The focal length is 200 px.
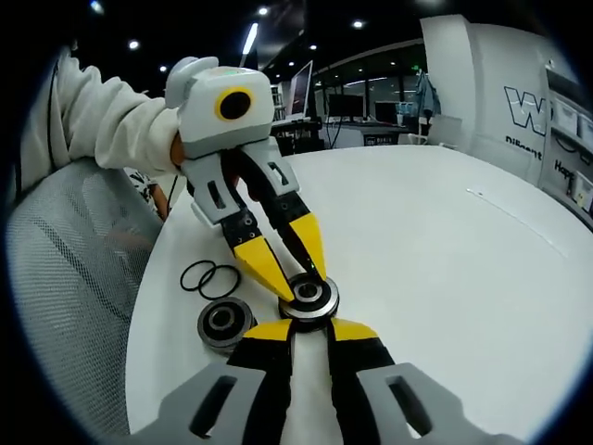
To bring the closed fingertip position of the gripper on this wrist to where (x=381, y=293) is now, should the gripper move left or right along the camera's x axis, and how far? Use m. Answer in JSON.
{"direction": "right", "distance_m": 0.058}

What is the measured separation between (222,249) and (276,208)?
0.361 feet

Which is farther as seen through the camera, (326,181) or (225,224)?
(326,181)

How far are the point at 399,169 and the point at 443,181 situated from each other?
115 millimetres

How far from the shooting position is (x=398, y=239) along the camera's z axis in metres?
0.20

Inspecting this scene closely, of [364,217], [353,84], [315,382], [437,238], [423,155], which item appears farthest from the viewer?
[353,84]

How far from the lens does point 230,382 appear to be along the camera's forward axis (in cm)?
5.2

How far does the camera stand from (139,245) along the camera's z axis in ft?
0.75

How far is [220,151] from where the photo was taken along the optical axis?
0.14m

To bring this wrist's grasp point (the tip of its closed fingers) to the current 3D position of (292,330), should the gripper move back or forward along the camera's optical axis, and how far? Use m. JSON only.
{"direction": "back", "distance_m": 0.022}

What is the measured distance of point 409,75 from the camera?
246.9 cm

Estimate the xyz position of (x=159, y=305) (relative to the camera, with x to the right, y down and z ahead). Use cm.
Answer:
(-13.9, 7.5, 14.1)

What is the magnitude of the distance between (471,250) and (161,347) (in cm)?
32.2

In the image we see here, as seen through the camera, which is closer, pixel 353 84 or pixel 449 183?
pixel 449 183

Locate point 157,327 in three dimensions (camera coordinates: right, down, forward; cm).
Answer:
(-12.8, 8.7, 11.9)

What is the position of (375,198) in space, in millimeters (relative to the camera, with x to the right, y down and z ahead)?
(112, -46, 290)

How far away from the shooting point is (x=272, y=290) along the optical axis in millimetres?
123

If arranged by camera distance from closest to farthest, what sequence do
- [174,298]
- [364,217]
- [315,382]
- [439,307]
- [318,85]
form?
[315,382] → [439,307] → [174,298] → [364,217] → [318,85]

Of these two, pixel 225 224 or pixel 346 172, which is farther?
pixel 346 172

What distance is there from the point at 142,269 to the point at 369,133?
2351mm

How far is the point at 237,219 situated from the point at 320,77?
5.94 m

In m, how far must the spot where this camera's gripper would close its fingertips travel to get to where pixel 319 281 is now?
0.03

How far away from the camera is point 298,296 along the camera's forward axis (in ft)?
0.42

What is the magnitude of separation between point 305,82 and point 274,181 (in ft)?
2.44

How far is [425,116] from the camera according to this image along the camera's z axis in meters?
1.83

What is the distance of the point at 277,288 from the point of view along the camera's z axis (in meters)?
0.12

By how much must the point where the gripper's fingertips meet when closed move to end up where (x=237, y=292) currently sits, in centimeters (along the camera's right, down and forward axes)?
(-6.2, -0.6, 3.2)
